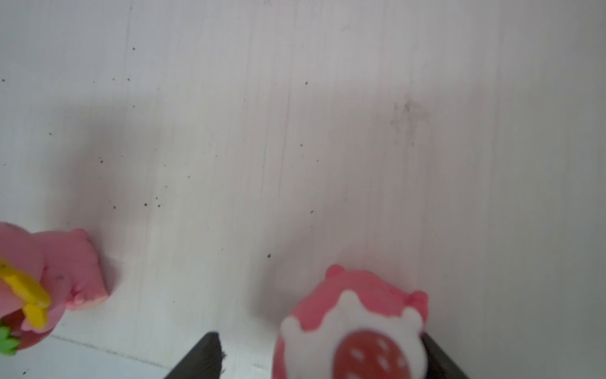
Prompt: Hey, which is nearer the camera, the yellow-flower figurine at (1, 286) or the point at (231, 37)?
Response: yellow-flower figurine at (1, 286)

Prompt: Camera-to-point at (391, 75) range? I need it in meters.
Response: 0.102

Prompt: camera to the point at (567, 16) distance pls
I need it in meters.
Response: 0.088

Prompt: In this image, which is closer: the point at (172, 0) or the point at (60, 354)?
Response: point at (172, 0)

Prompt: Could you estimate how far the point at (104, 135) is from the camera? I need it in meters.
Response: 0.135

Prompt: How far back from the lens is the point at (22, 68)? I need it in meters.
Response: 0.154

Prompt: For the log: distance between the yellow-flower figurine at (1, 286) and the point at (172, 0)? I need it in meters.
Response: 0.124

